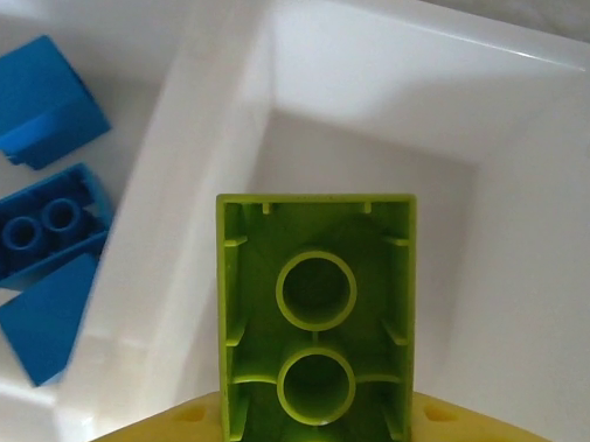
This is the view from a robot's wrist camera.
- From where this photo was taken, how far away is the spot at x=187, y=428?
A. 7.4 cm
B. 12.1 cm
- A.
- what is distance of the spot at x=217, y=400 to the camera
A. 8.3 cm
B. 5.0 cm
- A.
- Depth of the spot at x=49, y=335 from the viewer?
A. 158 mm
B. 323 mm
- A.
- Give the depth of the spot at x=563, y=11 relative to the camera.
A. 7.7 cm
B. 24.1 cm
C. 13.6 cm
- B.
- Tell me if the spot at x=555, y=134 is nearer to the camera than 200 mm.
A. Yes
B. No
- A.
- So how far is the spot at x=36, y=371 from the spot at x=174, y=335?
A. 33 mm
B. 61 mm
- B.
